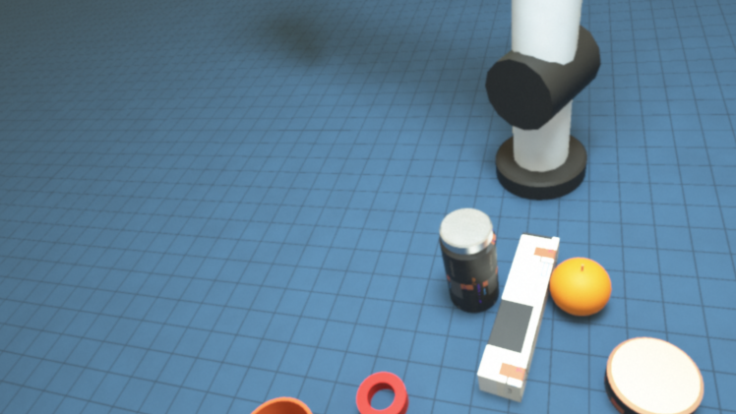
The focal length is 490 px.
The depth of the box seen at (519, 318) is 54.0 cm.
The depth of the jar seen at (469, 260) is 52.1 cm.
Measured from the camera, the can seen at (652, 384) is 46.1 cm away.
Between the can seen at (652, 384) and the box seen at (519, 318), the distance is 14.1 cm.
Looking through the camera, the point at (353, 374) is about 58.2 cm away.
